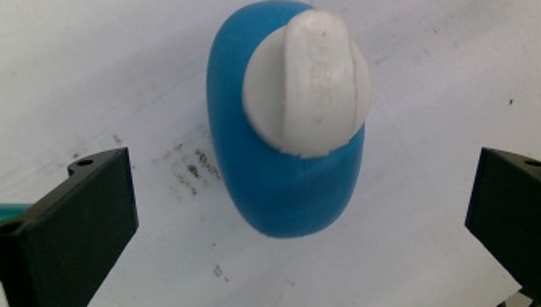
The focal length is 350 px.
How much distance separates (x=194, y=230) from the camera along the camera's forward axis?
0.270 metres

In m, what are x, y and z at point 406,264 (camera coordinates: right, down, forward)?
(0.114, 0.093, 0.294)

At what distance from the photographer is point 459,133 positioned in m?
0.298

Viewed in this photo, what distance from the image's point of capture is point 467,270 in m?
0.302

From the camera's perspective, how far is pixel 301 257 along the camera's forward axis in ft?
0.924

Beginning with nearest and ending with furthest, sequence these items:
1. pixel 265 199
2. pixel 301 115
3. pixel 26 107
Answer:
pixel 301 115
pixel 265 199
pixel 26 107

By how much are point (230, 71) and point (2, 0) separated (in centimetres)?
24.4

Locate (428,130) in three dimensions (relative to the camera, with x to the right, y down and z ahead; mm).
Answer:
(133, -20, 294)

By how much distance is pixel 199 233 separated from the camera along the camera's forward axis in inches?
10.64

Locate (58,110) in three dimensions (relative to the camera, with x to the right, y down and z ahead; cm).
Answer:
(-15.5, -3.1, 25.5)

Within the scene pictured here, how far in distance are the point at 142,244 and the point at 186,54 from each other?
0.486 feet

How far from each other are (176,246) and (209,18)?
17.6 centimetres

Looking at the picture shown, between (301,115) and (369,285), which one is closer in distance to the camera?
(301,115)

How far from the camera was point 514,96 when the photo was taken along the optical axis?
11.97 inches

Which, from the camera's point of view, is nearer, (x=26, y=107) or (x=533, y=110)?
(x=26, y=107)

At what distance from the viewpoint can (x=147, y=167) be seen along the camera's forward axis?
10.39 inches

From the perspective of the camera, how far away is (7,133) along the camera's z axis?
25.0 cm

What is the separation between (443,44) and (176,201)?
0.831 ft

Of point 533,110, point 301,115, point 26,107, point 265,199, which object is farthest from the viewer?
point 533,110

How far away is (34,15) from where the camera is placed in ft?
0.823

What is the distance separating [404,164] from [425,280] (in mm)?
101

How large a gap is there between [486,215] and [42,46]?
29.0 cm

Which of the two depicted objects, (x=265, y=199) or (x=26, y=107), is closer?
(x=265, y=199)
